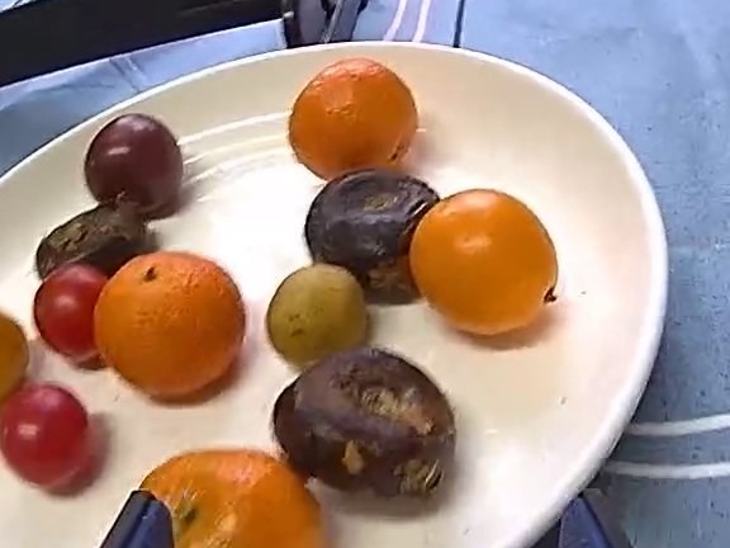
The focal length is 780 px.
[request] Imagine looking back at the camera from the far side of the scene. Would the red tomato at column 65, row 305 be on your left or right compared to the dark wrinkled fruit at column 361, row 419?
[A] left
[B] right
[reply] B
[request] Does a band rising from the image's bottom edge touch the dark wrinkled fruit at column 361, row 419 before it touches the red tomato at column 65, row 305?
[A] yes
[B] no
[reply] A
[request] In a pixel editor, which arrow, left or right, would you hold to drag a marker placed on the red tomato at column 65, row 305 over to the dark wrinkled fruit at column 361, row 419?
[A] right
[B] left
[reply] A
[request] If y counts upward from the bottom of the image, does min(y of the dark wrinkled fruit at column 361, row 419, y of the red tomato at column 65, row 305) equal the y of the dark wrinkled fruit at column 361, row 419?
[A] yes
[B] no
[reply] A
